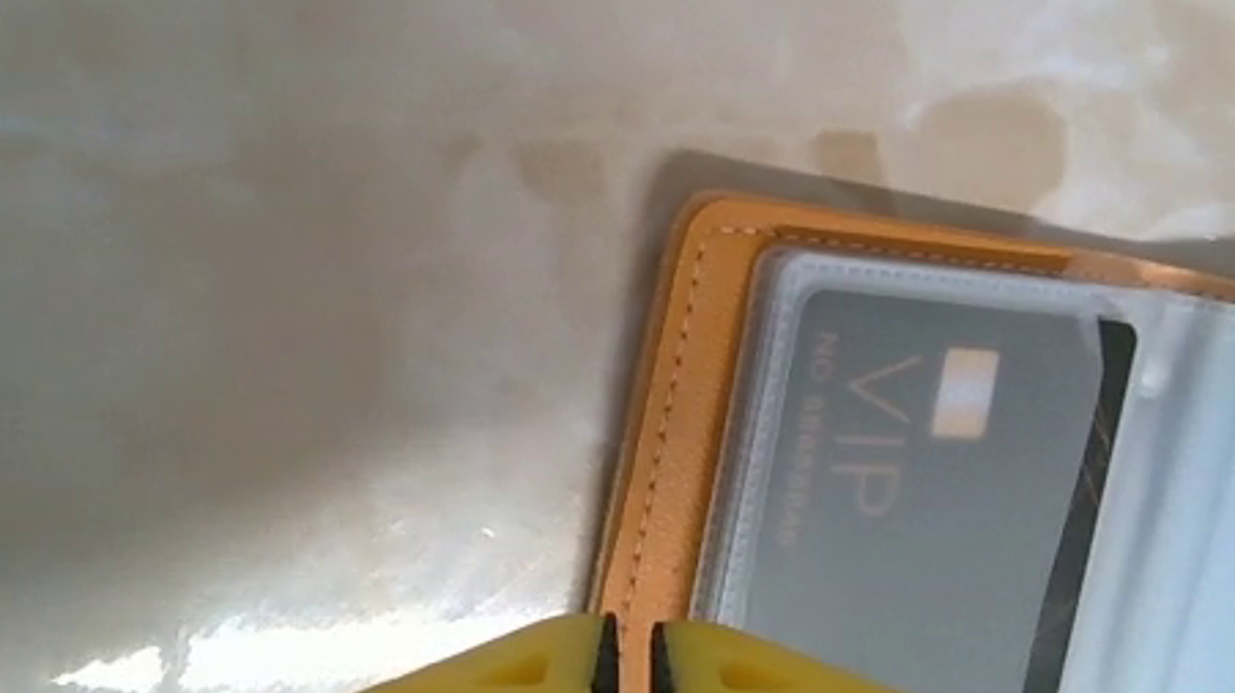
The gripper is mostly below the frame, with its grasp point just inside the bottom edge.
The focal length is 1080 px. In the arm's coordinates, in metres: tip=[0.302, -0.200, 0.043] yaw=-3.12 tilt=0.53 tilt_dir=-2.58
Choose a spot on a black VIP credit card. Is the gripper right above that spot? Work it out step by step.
Black VIP credit card: at (924, 480)
Where the gripper would land: (515, 536)
Offset right in the image ≈ 0.048 m
Offset up in the image ≈ 0.003 m
Image right, in the arm's axes = (cos(yaw), sin(yaw)) = (cos(-3.12), sin(-3.12)) = (-1.000, -0.022)
Image up, in the arm's axes = (-sin(yaw), cos(yaw)) = (0.022, -1.000)
Move = offset right × image right + offset up × image up = 0.048 × (-1.000, -0.022) + 0.003 × (0.022, -1.000) = (-0.048, -0.004) m
Target = tip + move = (0.302, -0.200) + (-0.048, -0.004) = (0.254, -0.204) m
Distance to move = √((-0.048)² + (-0.004)²) = 0.048 m
Lined up (within 0.02 m)? 0.048 ≥ 0.02, so no
